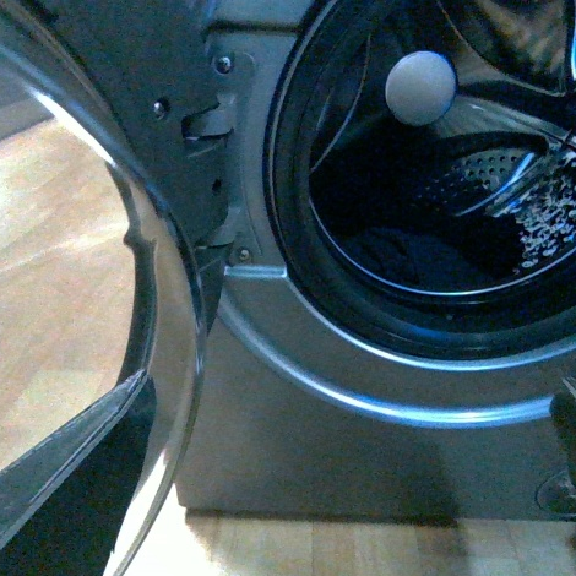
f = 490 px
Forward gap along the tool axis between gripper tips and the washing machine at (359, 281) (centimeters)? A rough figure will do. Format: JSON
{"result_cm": 35}
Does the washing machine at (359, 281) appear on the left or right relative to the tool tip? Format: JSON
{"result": "right"}
